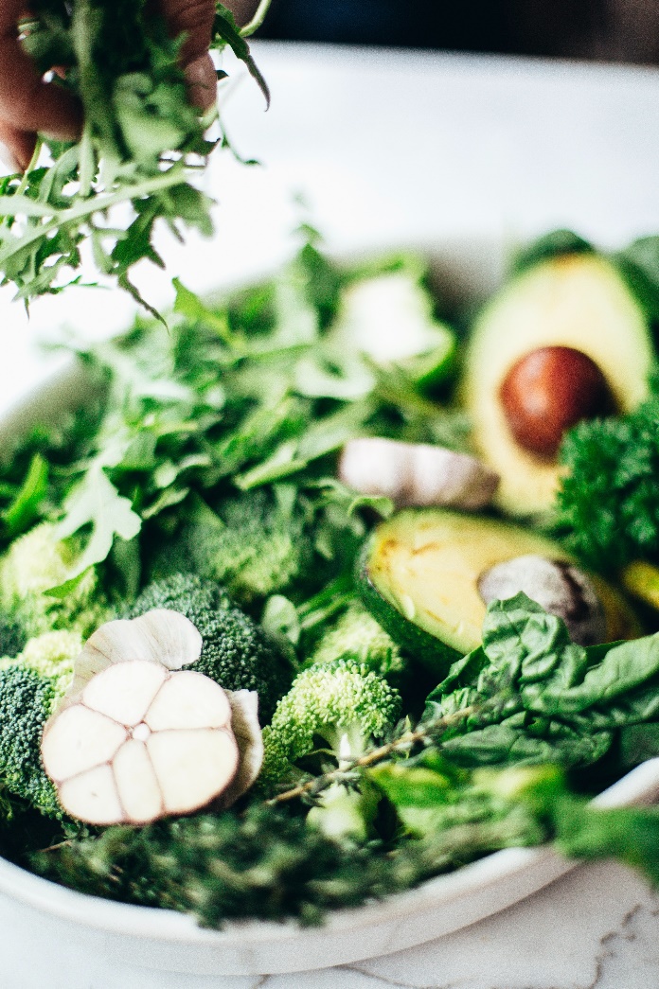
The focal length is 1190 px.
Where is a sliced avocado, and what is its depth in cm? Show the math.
Location: (449, 575)
Opposite edges: (358, 573), (625, 601)
Apparent size = sqrt((625 - 358)^2 + (601 - 573)^2) = 268 px
True size ≈ 8.2 cm
Depth = focal length * true size / apparent size = 1190 * 8.2 / 268 = 36.4 cm
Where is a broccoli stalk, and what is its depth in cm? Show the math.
Location: (338, 728)
Opposite edges: (316, 825), (343, 659)
Apparent size = sqrt((343 - 316)^2 + (825 - 659)^2) = 168 px
True size ≈ 4.7 cm
Depth = focal length * true size / apparent size = 1190 * 4.7 / 168 = 33.3 cm
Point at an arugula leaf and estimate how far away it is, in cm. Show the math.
Location: (97, 517)
Opposite edges: (74, 579), (102, 467)
Apparent size = sqrt((102 - 74)^2 + (579 - 467)^2) = 115 px
True size ≈ 3.6 cm
Depth = focal length * true size / apparent size = 1190 * 3.6 / 115 = 37.3 cm
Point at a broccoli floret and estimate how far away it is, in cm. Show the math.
Location: (223, 637)
Opposite edges: (162, 579), (283, 693)
Apparent size = sqrt((283 - 162)^2 + (693 - 579)^2) = 166 px
True size ≈ 4.8 cm
Depth = focal length * true size / apparent size = 1190 * 4.8 / 166 = 34.4 cm
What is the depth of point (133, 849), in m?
0.288
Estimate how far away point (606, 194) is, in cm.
53.1
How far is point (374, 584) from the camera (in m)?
0.351
